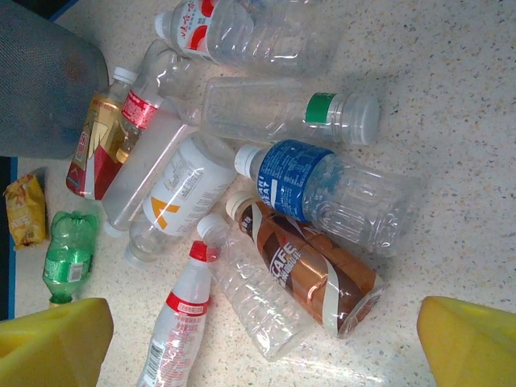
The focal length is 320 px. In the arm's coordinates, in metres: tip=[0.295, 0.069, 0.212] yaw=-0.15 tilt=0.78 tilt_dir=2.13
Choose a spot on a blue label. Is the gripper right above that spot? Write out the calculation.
Blue label: pixel (291, 160)
Going straight down, the gripper lands at: (394, 258)
Gap right in the picture ≈ -0.061 m
Gap up in the picture ≈ 0.079 m
Picture right, in the arm's axes = (cos(yaw), sin(yaw)) = (cos(-0.15), sin(-0.15)) = (0.989, -0.149)
Picture up, in the arm's axes = (-sin(yaw), cos(yaw)) = (0.149, 0.989)
Move = gap right × picture right + gap up × picture up = -0.061 × (0.989, -0.149) + 0.079 × (0.149, 0.989) = (-0.049, 0.087) m
New position = tip + move = (0.295, 0.069) + (-0.049, 0.087) = (0.246, 0.156) m
Length of the move = √((-0.049)² + 0.087²) = 0.100 m
Lined up (within 0.02 m)? 0.100 ≥ 0.02, so no
